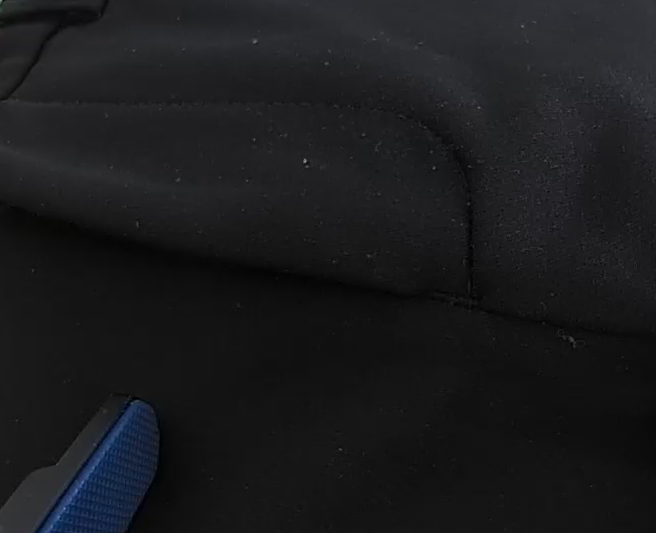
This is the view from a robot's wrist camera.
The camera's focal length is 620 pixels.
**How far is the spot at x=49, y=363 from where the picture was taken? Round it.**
0.12m

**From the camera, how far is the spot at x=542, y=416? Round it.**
0.10m

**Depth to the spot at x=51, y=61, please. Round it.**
0.16m

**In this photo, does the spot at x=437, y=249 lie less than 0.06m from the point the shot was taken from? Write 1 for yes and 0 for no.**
0

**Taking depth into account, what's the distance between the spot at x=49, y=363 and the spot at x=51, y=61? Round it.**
0.09m

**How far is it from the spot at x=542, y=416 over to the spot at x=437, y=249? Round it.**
0.03m

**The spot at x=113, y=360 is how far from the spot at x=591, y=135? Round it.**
0.10m

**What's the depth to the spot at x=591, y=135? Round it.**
0.11m

